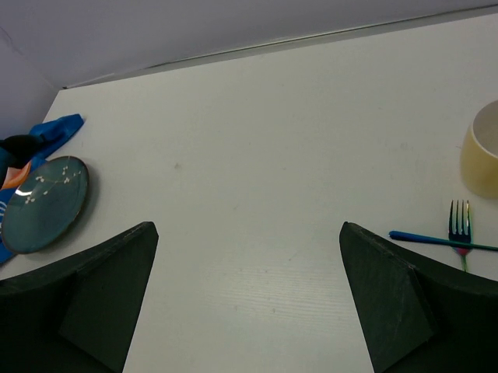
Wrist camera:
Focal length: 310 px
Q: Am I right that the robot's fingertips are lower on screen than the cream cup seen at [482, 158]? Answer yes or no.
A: yes
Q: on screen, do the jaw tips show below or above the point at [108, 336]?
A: above
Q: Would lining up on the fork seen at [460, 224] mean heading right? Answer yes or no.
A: yes
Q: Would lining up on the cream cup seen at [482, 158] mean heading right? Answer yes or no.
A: yes
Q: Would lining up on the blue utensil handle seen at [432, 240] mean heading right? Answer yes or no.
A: yes
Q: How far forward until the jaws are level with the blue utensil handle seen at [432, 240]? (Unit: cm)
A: approx. 10.5 centimeters
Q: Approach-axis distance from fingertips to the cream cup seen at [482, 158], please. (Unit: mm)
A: approx. 136 millimeters
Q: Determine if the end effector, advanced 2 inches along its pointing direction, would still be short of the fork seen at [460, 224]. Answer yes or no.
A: yes
